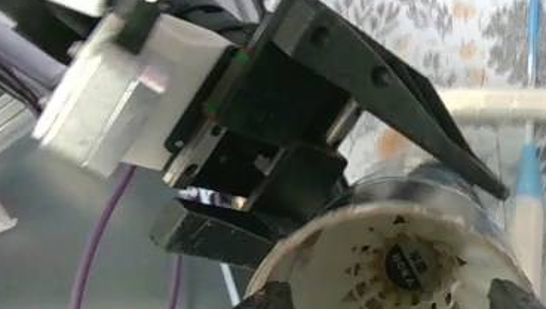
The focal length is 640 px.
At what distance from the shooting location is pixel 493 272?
5.72 inches

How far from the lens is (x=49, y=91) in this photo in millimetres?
857

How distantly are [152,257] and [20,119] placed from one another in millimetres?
326

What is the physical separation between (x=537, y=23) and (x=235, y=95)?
1.251 ft

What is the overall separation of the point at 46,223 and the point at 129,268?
152 millimetres

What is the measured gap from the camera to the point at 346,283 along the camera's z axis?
0.170 m

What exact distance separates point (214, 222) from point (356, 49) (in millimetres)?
88

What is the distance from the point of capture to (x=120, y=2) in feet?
0.703

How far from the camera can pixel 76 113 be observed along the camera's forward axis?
0.700 feet

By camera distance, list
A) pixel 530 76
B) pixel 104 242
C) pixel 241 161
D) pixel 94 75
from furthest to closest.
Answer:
pixel 104 242, pixel 530 76, pixel 241 161, pixel 94 75

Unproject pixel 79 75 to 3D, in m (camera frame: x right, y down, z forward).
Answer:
(-0.057, -0.024, 0.212)

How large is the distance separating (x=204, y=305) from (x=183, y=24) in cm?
38.7

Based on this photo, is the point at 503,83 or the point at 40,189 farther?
the point at 40,189

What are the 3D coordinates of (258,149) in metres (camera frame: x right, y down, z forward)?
(-0.005, -0.002, 0.295)

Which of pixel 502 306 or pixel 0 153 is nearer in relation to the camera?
pixel 502 306

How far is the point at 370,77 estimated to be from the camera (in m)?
0.258

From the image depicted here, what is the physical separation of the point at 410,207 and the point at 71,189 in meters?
0.676

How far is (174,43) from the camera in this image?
0.236m

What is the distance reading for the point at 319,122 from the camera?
0.302 metres

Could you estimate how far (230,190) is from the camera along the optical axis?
29.8 cm

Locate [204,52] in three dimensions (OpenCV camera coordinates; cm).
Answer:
(-2.4, -3.7, 24.8)

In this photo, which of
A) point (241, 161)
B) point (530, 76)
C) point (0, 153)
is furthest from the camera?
point (0, 153)

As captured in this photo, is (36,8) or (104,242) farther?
(104,242)
